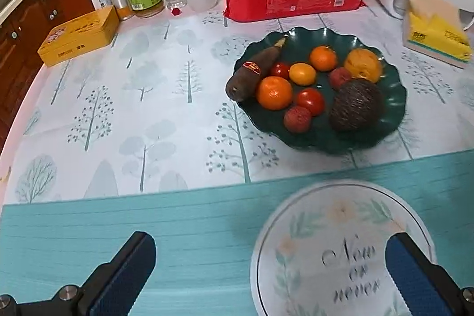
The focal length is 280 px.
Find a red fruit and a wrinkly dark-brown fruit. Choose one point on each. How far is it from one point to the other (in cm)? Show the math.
Red fruit: at (297, 119), depth ≈ 31.4 cm
Wrinkly dark-brown fruit: at (357, 107), depth ≈ 29.8 cm
Offset in the image plane ≈ 6.9 cm
Depth offset = 31.4 − 29.8 = 1.6 cm
Distance = √(offset in the image plane² + depth offset²) = √(6.9² + 1.6²) = 7.1 cm
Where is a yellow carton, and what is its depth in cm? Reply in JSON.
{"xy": [88, 32], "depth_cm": 42.0}
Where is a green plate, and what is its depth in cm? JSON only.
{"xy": [322, 137], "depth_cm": 32.5}
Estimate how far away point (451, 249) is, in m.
0.256
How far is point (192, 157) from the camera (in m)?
0.322
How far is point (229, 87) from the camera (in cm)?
28.1
